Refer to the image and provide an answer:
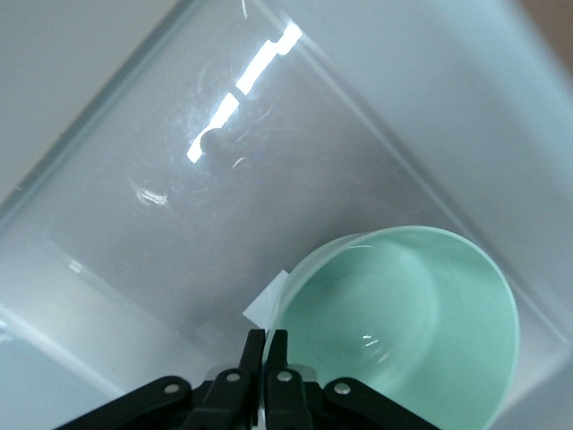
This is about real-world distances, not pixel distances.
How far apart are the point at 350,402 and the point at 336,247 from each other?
3.12 inches

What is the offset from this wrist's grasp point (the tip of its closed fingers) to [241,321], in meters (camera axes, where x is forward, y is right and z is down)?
(0.037, -0.018, -0.003)

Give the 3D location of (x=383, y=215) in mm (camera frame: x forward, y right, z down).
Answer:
(191, 52, -2)

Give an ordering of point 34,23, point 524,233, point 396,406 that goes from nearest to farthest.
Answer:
point 396,406
point 34,23
point 524,233

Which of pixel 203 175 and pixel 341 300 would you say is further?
pixel 341 300

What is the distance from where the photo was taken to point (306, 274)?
16.0 centimetres

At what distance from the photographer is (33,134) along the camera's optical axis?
171mm

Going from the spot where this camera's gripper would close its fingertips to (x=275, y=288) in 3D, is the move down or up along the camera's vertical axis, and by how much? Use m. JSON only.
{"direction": "up", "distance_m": 0.022}

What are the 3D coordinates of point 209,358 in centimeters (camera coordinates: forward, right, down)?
(20.6, -4.7, 8.3)

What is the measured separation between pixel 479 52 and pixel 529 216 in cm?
9.5

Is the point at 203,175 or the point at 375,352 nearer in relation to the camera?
the point at 203,175

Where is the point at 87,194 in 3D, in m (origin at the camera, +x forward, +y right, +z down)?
(0.179, -0.105, -0.013)

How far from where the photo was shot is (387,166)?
0.606 ft

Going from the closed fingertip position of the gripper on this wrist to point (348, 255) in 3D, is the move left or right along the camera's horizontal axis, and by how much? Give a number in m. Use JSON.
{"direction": "right", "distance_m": 0.044}

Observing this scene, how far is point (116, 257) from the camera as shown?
18.9cm

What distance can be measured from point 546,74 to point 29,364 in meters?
0.32

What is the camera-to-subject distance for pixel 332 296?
20.3cm

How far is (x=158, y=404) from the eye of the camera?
0.10 meters

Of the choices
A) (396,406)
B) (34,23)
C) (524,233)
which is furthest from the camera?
(524,233)

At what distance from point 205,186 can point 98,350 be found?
0.12 meters

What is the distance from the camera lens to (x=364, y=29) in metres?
0.17

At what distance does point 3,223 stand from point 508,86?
27.1cm

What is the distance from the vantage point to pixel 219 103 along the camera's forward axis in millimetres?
173

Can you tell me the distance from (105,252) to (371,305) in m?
0.15

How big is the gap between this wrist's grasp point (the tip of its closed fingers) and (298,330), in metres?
0.04

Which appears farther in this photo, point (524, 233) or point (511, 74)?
point (524, 233)

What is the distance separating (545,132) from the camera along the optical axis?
18.5cm
